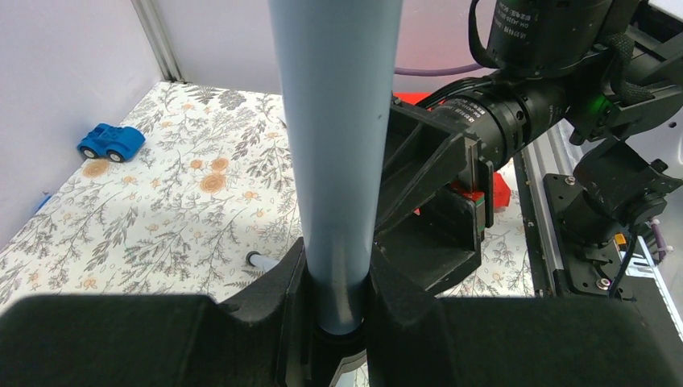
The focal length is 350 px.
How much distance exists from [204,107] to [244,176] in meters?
0.21

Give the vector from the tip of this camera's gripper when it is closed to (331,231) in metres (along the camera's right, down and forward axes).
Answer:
(-0.001, -0.010, -0.064)

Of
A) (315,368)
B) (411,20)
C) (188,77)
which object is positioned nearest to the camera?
(315,368)

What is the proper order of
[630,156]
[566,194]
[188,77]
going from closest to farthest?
[630,156], [566,194], [188,77]

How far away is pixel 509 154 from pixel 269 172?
0.41 meters

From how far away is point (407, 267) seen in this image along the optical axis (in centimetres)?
20.0

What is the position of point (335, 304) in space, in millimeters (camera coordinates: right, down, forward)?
(-2, 34, 109)

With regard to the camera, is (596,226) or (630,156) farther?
(596,226)

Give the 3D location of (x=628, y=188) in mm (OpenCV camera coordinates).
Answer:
(304, -9, 365)

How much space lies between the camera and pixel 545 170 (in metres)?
0.56

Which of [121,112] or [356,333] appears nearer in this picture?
[356,333]

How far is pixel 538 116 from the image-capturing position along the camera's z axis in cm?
21.8

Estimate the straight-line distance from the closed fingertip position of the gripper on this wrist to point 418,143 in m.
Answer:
0.07

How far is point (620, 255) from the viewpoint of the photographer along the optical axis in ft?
1.49

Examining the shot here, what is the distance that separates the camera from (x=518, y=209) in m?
0.51

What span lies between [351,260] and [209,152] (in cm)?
54.8

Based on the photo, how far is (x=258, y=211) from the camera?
507mm

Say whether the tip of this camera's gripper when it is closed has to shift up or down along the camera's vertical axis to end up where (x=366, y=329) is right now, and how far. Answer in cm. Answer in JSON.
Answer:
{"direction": "down", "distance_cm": 2.8}

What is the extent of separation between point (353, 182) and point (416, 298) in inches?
1.22

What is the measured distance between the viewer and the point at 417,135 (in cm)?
17.1

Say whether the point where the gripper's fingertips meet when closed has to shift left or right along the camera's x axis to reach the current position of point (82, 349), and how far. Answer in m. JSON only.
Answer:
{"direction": "left", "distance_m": 0.021}

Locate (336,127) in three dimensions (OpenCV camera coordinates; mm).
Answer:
(-1, -13, 64)

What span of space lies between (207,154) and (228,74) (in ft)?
0.86

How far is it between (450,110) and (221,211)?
0.40 meters

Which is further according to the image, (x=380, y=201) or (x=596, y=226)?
(x=596, y=226)

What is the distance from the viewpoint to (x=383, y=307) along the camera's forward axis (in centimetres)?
7.9

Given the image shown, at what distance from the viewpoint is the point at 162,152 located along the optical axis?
586 mm
